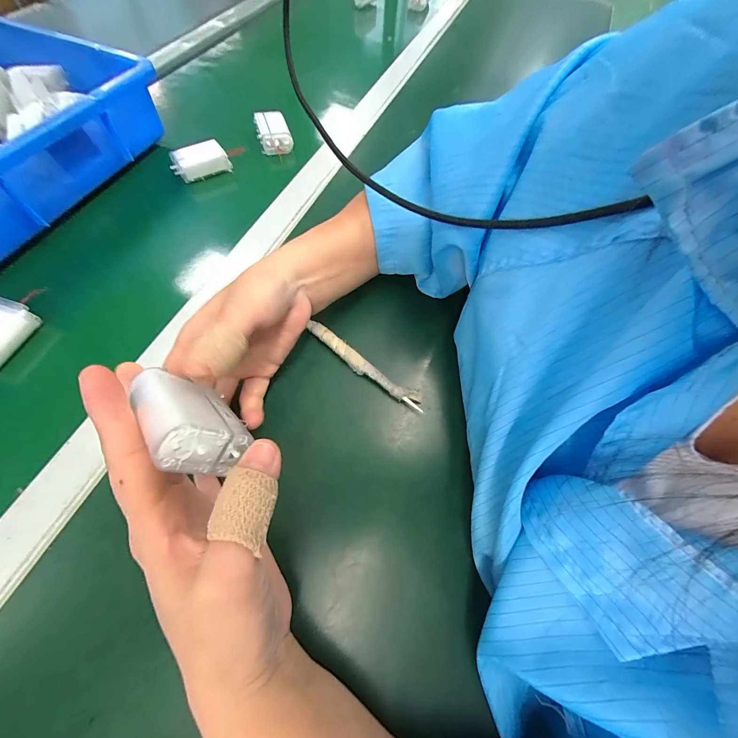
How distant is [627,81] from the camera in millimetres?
161

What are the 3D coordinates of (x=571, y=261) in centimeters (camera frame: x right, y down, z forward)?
(11.5, -6.1, 18.2)

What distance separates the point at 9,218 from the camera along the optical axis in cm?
29.4

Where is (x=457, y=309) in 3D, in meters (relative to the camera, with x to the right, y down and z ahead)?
(0.082, -0.056, 0.300)

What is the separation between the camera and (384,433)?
0.884ft

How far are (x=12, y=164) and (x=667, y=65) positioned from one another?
46.5 cm

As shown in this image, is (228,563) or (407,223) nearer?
(228,563)

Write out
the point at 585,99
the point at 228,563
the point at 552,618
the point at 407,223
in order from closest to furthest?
1. the point at 228,563
2. the point at 552,618
3. the point at 585,99
4. the point at 407,223

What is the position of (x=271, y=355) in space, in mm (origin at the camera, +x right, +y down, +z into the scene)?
(-74, -10, 245)

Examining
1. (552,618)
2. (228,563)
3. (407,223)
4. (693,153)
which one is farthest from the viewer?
(407,223)

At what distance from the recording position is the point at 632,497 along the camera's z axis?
12.3cm

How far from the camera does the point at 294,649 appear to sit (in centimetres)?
16.0

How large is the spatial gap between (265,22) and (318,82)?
539 mm

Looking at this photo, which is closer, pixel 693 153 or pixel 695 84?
pixel 693 153

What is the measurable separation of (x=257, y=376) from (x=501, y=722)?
256 mm

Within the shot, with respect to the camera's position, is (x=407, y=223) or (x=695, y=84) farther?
(x=407, y=223)

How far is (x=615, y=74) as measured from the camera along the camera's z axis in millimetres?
166

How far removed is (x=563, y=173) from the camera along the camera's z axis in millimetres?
183

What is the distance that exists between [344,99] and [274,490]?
1.669 m

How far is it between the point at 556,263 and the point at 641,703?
0.196 metres

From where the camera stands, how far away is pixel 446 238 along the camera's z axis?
0.236 metres

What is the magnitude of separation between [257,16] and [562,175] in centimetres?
81.0

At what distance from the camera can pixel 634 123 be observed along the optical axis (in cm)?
16.0
